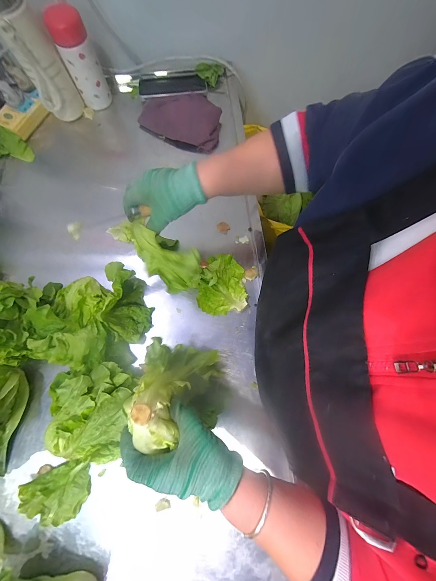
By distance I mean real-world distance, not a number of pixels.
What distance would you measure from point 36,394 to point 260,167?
1.711 feet

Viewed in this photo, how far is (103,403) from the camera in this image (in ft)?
1.200

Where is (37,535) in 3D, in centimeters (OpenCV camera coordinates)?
(-27.8, 37.7, 38.0)

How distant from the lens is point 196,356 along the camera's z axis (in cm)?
38.4

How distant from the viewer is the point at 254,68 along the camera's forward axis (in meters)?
0.555

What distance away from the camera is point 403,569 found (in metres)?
0.148

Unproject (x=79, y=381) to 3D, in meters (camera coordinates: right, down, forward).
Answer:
(-0.216, 0.141, 0.384)

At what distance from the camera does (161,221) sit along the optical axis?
35.2 cm

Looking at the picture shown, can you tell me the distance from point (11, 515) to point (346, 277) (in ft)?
1.944

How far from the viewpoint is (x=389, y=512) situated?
0.165 meters

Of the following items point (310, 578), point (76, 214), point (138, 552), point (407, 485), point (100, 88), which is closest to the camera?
point (407, 485)

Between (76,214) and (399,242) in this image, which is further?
(76,214)

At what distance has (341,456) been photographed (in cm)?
19.6

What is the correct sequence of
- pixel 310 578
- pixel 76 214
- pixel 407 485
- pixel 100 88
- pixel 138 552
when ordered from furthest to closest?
pixel 76 214, pixel 100 88, pixel 138 552, pixel 310 578, pixel 407 485

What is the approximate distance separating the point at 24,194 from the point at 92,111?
44.1 cm

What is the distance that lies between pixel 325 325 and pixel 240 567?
16.56 inches

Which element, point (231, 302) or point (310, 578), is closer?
point (310, 578)

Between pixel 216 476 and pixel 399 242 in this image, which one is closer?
pixel 399 242

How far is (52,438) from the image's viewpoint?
0.365 m

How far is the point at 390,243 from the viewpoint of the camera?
19.1 centimetres

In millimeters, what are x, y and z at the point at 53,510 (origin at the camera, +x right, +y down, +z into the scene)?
(-249, 332, 372)

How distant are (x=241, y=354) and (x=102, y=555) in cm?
37.2

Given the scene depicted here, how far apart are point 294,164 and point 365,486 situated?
34.7 cm
